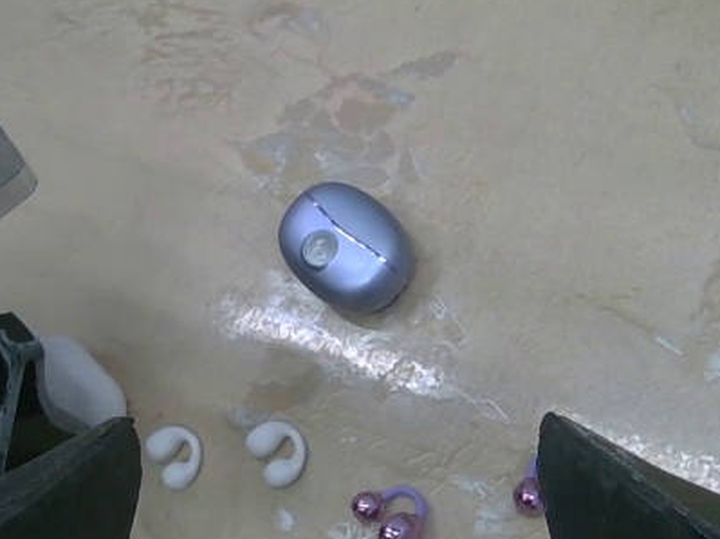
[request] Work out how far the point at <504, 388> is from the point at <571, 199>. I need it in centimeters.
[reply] About 8.6cm.
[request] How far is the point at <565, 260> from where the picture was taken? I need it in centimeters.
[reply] About 29.4cm.
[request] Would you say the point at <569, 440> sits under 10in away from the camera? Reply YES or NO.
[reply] YES.
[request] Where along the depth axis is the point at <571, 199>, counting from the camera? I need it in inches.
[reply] About 12.0in.
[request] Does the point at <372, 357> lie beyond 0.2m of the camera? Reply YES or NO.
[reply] YES.
